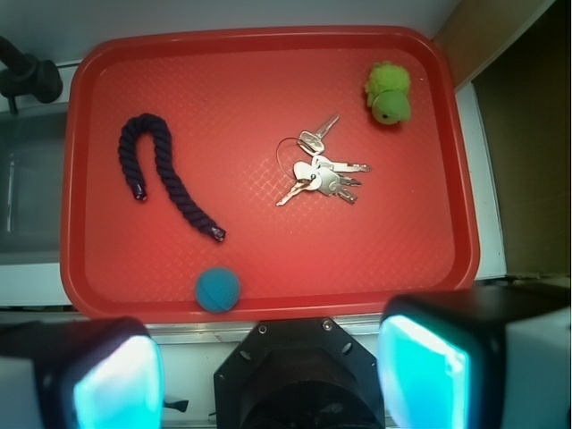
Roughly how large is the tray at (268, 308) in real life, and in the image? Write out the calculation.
Actual span ~ 43.7 cm
Edges: (63, 184), (466, 164)
Apparent span = sqrt((466 - 63)**2 + (184 - 164)**2) = 403 px
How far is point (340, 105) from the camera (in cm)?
33.1
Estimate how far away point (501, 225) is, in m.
0.324
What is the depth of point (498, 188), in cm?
32.4
